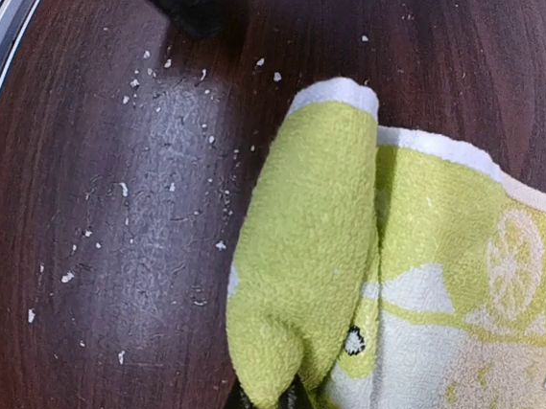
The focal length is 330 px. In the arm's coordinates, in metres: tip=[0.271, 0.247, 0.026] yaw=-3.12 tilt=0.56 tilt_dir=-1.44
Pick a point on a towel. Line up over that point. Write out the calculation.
Towel: at (398, 276)
Where the gripper would land: (269, 385)
Offset right in the image ≈ 0.038 m
Offset up in the image ≈ 0.034 m
Image right, in the arm's axes = (cos(yaw), sin(yaw)) = (cos(-3.12), sin(-3.12)) = (-1.000, -0.022)
Image up, in the arm's axes = (-sin(yaw), cos(yaw)) = (0.022, -1.000)
Move = offset right × image right + offset up × image up = 0.038 × (-1.000, -0.022) + 0.034 × (0.022, -1.000) = (-0.037, -0.035) m
New position = tip + move = (0.271, 0.247) + (-0.037, -0.035) = (0.234, 0.212) m
Distance to move = √((-0.037)² + (-0.035)²) = 0.051 m
Lined up before the move (within 0.02 m)? 0.051 ≥ 0.02, so no
